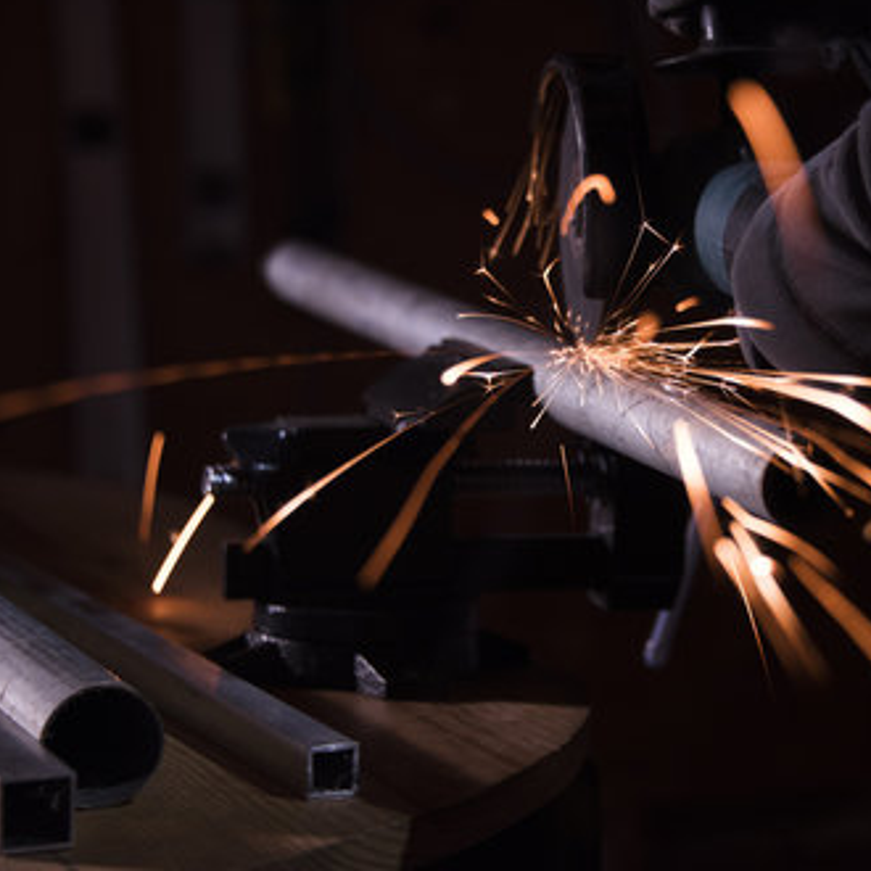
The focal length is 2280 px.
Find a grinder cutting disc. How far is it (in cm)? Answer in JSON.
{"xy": [587, 157], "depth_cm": 154.6}
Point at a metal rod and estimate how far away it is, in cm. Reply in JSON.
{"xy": [555, 376], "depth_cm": 160.7}
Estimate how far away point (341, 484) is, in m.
1.57
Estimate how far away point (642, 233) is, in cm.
157.3
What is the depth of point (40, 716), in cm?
133.5
